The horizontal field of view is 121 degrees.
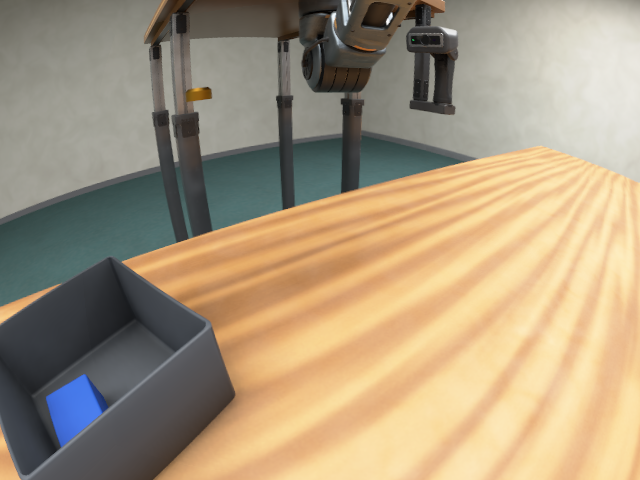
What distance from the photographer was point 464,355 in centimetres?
22.0

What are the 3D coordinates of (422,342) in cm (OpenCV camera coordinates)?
(8.7, 8.7, 23.6)

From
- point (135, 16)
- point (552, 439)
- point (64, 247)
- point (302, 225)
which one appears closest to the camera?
point (552, 439)

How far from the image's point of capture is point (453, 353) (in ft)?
0.731

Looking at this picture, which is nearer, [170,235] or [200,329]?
[200,329]

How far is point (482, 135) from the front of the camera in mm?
3997

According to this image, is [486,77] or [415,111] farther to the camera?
[415,111]

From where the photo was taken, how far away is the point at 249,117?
480.9cm

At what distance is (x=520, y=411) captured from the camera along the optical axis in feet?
0.540

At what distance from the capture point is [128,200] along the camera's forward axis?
291.0 cm

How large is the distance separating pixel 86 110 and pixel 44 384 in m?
4.705

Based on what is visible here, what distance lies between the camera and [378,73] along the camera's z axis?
16.931ft

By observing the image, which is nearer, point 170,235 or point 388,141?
point 170,235

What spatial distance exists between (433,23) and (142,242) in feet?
16.858

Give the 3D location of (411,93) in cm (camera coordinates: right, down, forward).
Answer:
(161.7, -258.9, 476.4)

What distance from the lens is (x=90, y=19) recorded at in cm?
254.3

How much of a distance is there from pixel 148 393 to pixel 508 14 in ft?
16.594

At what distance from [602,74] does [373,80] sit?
4.137 m

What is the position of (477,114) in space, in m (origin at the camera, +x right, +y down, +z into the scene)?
(2.411, -1.921, 3.935)

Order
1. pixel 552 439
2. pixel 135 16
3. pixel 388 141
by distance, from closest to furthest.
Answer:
1. pixel 552 439
2. pixel 135 16
3. pixel 388 141

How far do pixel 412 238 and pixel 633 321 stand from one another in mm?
327

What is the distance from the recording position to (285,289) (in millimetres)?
302

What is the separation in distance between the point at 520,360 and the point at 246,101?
5.260m
